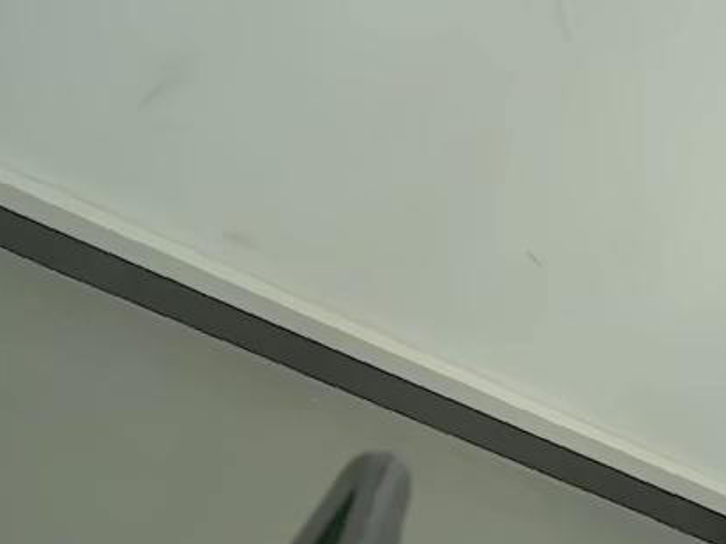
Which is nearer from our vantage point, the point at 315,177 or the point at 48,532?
the point at 48,532

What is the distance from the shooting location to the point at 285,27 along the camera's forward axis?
2.017 feet

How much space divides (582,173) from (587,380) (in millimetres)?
192

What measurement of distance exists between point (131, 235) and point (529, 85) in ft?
1.09

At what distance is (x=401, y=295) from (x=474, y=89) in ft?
0.60

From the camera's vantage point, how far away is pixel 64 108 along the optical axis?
2.269 feet

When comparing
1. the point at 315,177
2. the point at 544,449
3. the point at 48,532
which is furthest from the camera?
the point at 544,449

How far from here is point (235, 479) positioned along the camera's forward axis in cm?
67.1

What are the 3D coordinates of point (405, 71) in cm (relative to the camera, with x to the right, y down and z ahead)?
(3.1, -13.2, 61.0)

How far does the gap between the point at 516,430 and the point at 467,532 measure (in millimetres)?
106

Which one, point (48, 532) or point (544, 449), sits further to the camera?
point (544, 449)

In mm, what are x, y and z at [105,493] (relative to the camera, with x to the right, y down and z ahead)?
(-175, 154, 630)

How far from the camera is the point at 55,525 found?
601mm

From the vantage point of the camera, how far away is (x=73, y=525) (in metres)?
0.60

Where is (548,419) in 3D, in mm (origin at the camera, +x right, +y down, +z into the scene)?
(159, 127, 736)

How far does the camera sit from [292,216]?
694mm

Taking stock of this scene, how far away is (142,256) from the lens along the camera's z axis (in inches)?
28.94

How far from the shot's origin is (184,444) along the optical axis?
682 millimetres

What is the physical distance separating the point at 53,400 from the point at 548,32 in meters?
0.43

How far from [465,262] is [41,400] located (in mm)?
322

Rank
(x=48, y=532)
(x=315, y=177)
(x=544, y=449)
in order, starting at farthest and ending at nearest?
(x=544, y=449), (x=315, y=177), (x=48, y=532)

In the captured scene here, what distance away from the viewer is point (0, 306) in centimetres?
72.5
